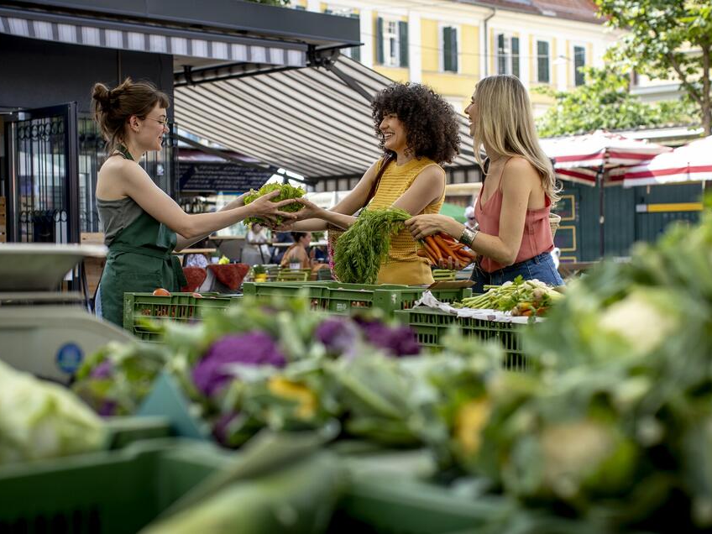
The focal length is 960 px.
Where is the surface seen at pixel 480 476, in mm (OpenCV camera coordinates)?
(158, 265, 1222)

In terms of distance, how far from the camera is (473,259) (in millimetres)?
5044

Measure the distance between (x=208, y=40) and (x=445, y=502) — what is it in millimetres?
9490

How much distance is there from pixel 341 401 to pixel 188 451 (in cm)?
23

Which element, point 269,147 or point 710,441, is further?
point 269,147

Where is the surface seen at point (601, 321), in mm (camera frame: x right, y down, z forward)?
(325, 73, 1282)

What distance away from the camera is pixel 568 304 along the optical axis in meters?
1.38

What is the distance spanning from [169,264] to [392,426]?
3.83 m

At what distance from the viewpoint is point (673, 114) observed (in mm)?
26441

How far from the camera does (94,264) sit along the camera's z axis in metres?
8.93

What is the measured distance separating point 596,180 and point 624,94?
918cm

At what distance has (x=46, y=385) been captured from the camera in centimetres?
143

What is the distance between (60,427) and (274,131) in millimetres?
14646

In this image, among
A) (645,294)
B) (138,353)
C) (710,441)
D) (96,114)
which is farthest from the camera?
(96,114)

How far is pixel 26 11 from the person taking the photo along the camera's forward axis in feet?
28.9

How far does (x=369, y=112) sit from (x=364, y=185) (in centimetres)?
825

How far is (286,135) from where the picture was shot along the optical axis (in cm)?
1601

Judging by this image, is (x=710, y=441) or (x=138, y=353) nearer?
(x=710, y=441)

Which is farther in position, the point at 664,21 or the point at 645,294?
the point at 664,21

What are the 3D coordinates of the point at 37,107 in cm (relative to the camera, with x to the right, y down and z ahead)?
(-347, -174, 1043)

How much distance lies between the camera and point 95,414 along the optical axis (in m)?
1.64

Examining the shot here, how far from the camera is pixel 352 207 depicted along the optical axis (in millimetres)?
5907

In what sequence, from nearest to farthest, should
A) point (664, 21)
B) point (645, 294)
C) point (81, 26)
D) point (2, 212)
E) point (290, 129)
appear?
point (645, 294)
point (81, 26)
point (2, 212)
point (290, 129)
point (664, 21)
